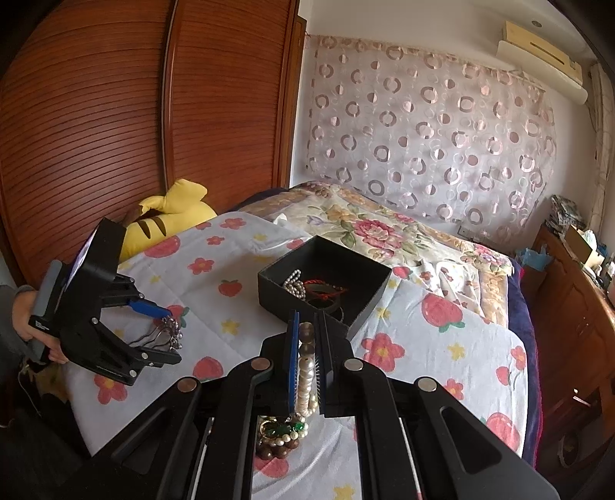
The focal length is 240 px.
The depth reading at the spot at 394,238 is 1.085 m.
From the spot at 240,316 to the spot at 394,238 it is 0.959 m.
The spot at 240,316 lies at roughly 0.292 m from the camera.
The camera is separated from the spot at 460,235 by 1.766 m.
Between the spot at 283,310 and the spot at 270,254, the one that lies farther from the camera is the spot at 270,254.
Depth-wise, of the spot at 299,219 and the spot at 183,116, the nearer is the spot at 183,116.
